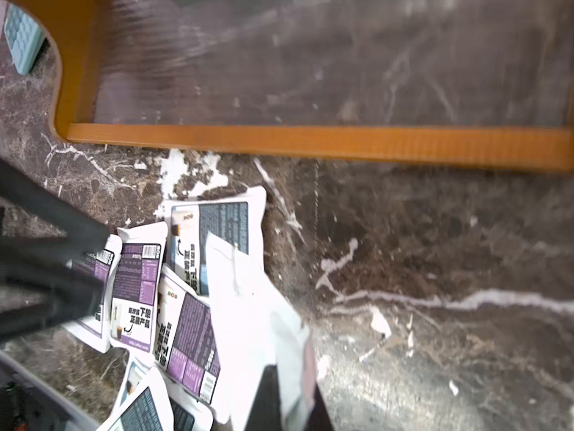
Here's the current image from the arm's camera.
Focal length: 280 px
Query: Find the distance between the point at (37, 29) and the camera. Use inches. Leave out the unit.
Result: 16.3
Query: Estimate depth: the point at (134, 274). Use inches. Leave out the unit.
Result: 11.5
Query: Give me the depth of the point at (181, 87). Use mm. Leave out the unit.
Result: 307
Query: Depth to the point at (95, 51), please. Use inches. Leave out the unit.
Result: 13.9
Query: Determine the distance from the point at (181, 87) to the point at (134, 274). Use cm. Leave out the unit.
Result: 19.1
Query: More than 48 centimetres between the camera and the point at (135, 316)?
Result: No
